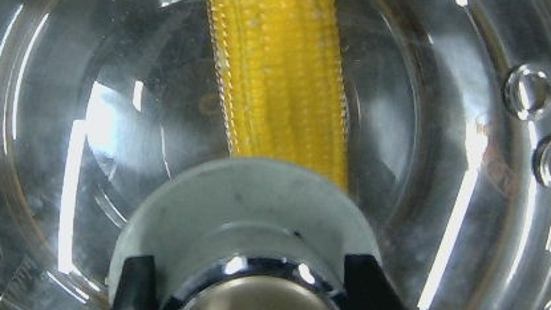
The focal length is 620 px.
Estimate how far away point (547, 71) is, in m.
0.20
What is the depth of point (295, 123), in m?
0.24
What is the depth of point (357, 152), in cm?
28.2
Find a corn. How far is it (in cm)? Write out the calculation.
Position in the image: (272, 9)
Edge pixels: (215, 60), (339, 45)
Apparent size = sqrt((339 - 215)^2 + (60 - 45)^2) = 125 px
Actual size ≈ 5.0 cm
Depth = focal length * actual size / apparent size = 620 * 5.0 / 125 = 24.8 cm
